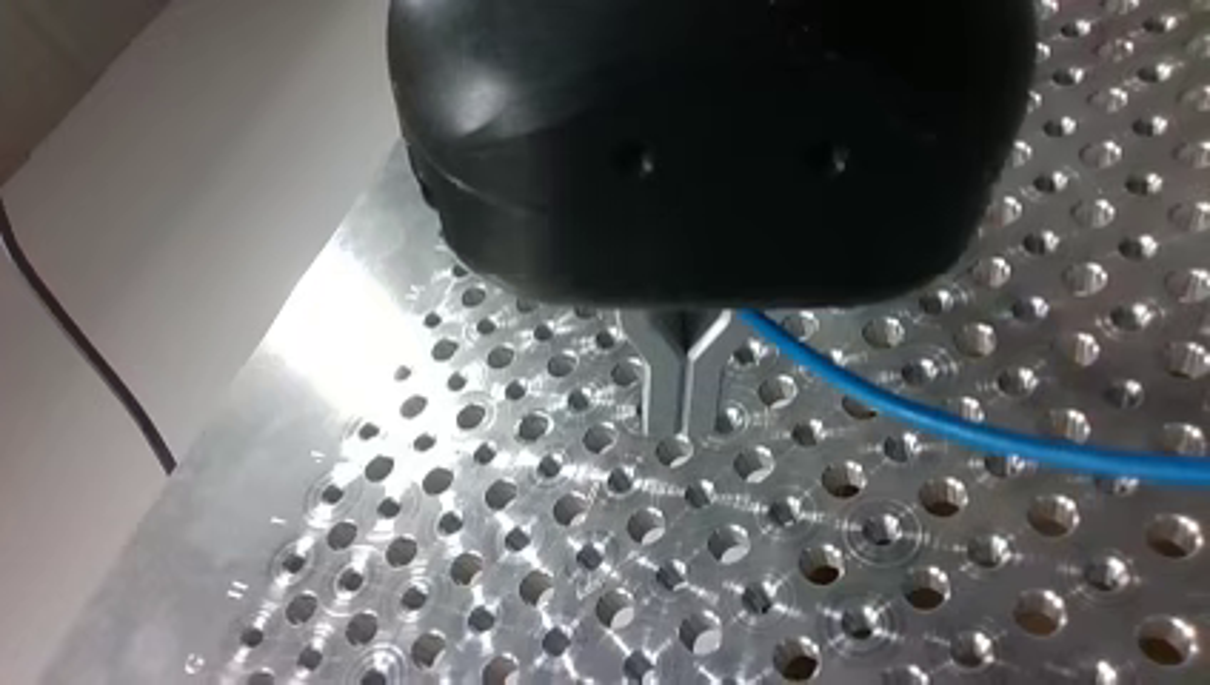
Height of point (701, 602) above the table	0.000 meters
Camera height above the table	0.174 meters
